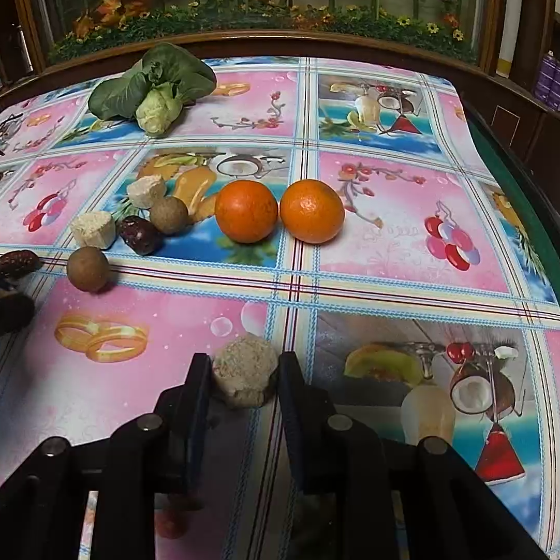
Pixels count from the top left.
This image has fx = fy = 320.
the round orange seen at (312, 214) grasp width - 3.3 centimetres
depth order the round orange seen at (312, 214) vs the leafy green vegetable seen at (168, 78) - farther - the leafy green vegetable
